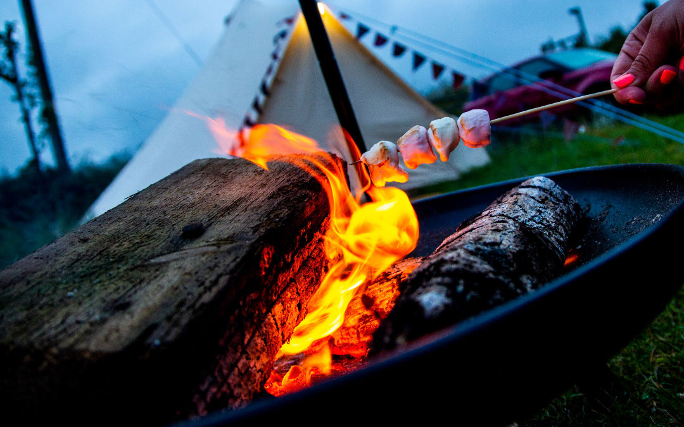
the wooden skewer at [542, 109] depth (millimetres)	337
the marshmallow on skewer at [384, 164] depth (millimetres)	381
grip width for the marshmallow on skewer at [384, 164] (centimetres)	2.9
